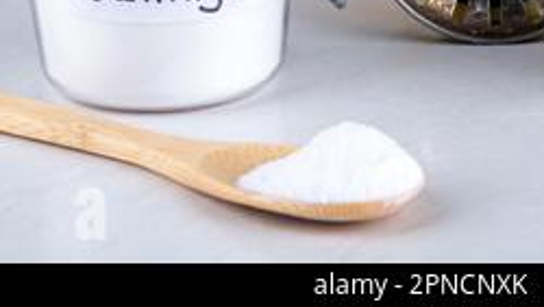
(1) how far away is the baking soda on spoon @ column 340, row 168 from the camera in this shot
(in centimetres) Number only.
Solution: 75.4
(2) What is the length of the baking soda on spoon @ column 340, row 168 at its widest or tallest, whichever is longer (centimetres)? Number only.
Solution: 4.7
